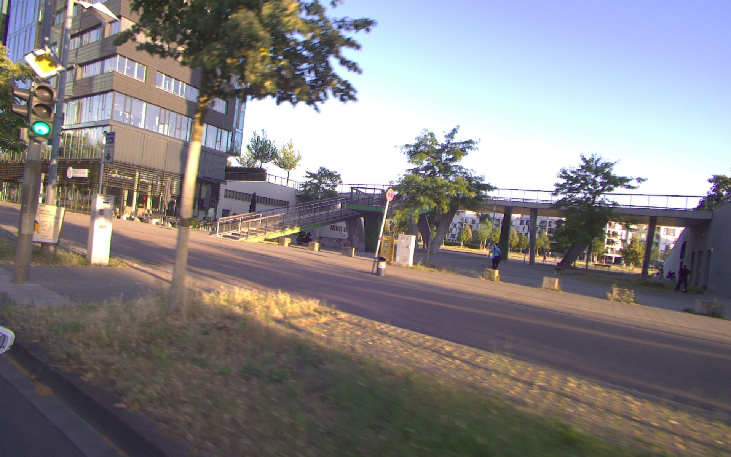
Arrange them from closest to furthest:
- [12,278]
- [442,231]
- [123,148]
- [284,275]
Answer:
[12,278]
[284,275]
[123,148]
[442,231]

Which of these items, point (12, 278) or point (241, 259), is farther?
point (241, 259)

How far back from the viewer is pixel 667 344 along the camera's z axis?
7987mm

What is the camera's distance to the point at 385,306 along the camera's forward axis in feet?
28.5

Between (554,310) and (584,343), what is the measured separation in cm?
331

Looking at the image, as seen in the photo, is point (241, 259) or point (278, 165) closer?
point (241, 259)

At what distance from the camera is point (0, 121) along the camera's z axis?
9725 mm

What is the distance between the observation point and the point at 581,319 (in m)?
9.74

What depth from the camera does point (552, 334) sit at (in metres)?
7.82

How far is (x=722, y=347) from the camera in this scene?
8.21 metres

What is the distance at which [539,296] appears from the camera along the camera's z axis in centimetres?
1333

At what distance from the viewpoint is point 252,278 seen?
10.4m

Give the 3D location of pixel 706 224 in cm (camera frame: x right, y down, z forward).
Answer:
(2864, -113, 3173)

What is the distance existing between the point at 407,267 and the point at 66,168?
37484 millimetres

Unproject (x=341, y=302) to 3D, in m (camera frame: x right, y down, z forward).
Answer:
(-0.59, 1.42, 8.71)

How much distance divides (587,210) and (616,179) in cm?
386

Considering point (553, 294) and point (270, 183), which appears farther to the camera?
point (270, 183)

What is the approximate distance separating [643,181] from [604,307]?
70.6ft

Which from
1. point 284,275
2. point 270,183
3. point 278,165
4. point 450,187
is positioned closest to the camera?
point 284,275

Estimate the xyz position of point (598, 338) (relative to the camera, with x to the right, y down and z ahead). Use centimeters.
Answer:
(486, 202, 790)

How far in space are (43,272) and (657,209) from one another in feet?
130

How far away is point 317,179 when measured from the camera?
43.0 m

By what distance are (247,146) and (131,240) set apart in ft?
131
